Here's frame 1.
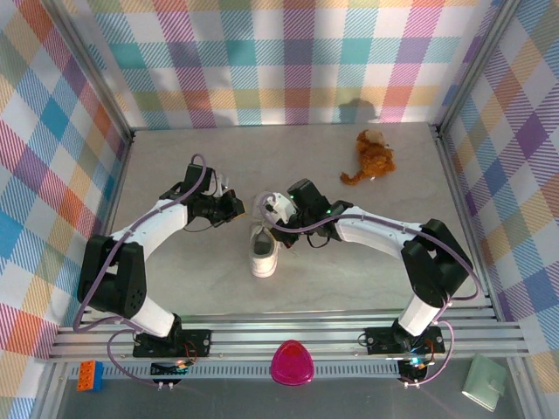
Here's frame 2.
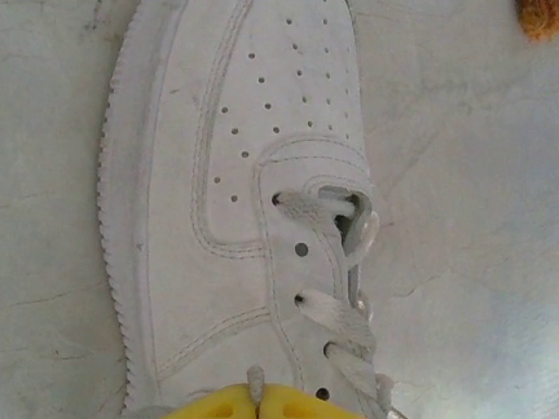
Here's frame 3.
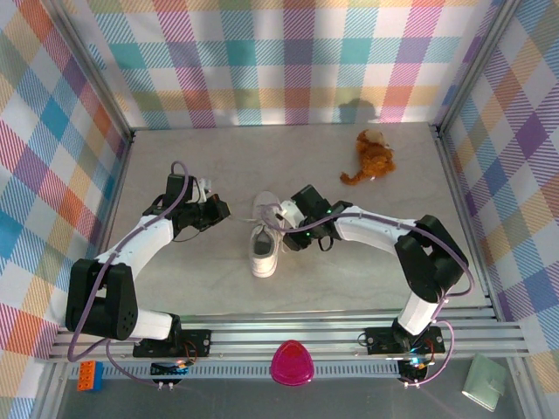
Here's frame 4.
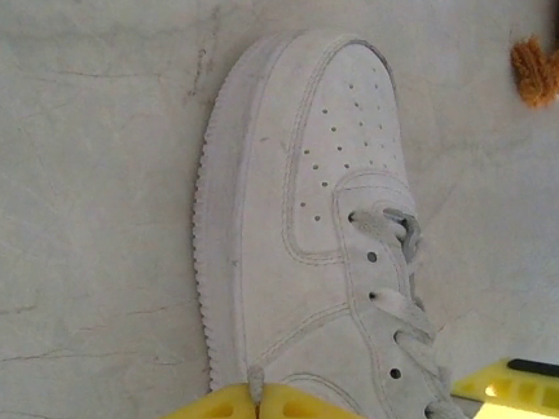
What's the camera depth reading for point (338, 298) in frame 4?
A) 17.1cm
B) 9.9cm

A) 17.1cm

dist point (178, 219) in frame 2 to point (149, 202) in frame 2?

1.1cm.

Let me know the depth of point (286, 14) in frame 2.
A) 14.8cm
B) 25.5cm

A) 14.8cm

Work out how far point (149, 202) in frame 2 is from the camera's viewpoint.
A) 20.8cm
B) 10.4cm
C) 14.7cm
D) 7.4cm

C) 14.7cm

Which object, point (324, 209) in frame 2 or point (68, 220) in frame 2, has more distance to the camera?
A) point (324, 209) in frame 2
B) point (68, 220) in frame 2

B) point (68, 220) in frame 2

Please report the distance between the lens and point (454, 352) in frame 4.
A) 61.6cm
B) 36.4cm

B) 36.4cm

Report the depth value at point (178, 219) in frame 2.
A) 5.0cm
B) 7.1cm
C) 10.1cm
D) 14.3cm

D) 14.3cm

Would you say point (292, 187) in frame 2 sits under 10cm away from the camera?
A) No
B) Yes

A) No

